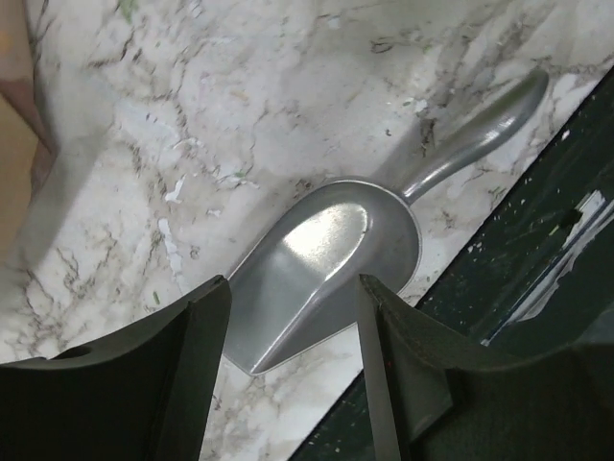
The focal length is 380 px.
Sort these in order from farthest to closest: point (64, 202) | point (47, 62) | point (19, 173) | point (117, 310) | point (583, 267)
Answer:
point (583, 267) > point (117, 310) > point (64, 202) > point (47, 62) > point (19, 173)

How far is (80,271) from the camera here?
23.0 centimetres

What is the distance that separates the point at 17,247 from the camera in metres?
0.221

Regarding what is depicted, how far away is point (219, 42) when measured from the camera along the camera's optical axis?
200mm

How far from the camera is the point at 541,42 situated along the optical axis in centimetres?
21.8

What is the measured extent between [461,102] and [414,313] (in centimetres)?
17.2

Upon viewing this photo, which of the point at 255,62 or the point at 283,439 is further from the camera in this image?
the point at 283,439

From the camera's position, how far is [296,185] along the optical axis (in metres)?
0.229

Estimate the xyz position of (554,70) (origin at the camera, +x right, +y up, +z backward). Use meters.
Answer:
(0.147, 0.099, -0.224)

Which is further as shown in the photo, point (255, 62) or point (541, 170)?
point (541, 170)

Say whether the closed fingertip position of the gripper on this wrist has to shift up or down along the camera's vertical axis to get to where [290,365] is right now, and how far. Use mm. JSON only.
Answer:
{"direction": "down", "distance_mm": 74}

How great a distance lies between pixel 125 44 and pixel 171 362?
0.182 m

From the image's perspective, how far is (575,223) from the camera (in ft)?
0.842

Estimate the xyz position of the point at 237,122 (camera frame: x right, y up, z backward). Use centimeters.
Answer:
(-4.2, 6.4, -21.3)

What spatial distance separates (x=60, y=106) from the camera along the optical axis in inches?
7.90

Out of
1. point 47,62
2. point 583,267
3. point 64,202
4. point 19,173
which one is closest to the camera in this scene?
point 19,173

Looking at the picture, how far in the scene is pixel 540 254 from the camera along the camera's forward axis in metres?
0.262

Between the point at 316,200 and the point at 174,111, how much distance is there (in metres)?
0.093

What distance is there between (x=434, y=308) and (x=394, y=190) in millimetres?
109

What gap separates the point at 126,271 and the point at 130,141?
8.0 cm

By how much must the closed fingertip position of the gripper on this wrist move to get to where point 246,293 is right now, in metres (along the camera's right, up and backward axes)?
(-0.032, -0.017, -0.080)

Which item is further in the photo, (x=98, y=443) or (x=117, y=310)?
(x=117, y=310)

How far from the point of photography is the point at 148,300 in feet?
0.791

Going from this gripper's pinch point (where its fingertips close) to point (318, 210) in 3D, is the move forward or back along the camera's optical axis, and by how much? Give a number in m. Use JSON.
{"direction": "forward", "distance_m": 0.081}

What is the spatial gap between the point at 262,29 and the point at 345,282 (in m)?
0.156

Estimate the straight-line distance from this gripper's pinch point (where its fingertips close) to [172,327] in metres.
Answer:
0.064

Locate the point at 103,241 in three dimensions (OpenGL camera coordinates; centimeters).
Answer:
(-12.5, -0.4, -22.6)
